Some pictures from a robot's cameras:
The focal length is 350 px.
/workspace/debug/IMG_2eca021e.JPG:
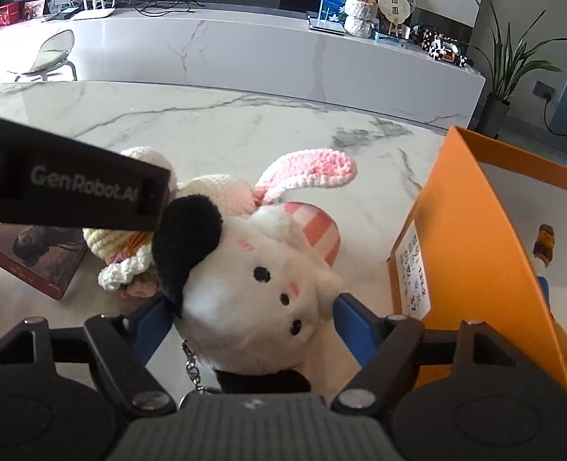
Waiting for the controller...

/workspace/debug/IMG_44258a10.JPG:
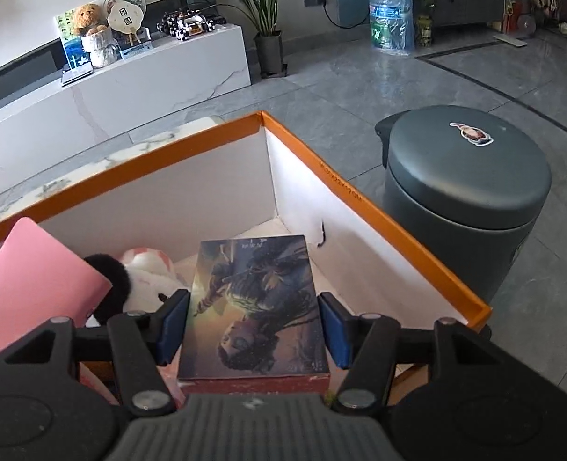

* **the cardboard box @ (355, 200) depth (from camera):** 0.18 meters
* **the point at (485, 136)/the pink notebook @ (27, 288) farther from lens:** the point at (485, 136)
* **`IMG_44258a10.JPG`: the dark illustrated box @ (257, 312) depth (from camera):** 0.12 meters
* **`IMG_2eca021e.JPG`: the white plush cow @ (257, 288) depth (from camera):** 0.12 meters
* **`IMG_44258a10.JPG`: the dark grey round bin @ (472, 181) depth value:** 0.36 meters
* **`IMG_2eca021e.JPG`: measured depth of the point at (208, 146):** 0.33 meters
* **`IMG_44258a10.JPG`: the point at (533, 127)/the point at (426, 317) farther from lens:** the point at (533, 127)
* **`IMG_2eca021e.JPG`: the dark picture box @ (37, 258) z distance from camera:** 0.17 meters
